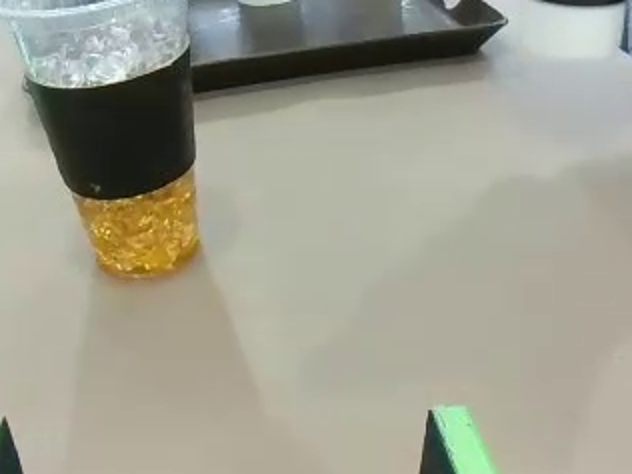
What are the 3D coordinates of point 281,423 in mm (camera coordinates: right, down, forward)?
(-14, 74, 281)

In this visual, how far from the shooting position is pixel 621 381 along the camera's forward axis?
28.6 cm

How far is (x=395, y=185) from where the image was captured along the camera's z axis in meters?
0.418

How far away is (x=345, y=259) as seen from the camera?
365 mm

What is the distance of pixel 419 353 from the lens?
308 millimetres

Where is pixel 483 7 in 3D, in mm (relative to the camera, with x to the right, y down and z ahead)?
(145, -197, 594)

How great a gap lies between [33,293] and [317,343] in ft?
0.493

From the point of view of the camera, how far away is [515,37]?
608 millimetres

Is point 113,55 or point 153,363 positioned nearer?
point 113,55

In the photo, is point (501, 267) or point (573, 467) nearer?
point (573, 467)

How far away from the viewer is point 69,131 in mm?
300

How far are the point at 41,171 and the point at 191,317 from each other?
18.8cm

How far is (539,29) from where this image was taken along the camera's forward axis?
0.359 metres

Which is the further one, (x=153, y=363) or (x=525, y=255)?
(x=525, y=255)

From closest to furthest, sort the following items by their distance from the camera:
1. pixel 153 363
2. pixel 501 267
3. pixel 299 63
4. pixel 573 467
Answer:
pixel 573 467
pixel 153 363
pixel 501 267
pixel 299 63

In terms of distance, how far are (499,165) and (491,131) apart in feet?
0.142

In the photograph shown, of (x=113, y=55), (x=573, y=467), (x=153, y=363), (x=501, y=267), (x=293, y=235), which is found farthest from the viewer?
(x=293, y=235)

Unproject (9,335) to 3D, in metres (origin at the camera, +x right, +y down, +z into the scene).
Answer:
(-0.147, 0.048, 0.327)

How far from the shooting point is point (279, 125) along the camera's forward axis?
0.484 meters

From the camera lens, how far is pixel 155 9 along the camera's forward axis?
0.276m

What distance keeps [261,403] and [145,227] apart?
0.104 metres

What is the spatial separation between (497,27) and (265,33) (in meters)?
0.202
